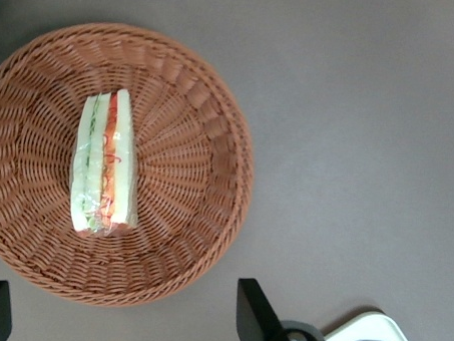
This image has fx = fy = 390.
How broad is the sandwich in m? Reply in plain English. About 0.059 m, judging by the image.
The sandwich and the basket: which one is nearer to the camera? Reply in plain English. Pretty sure it's the sandwich.
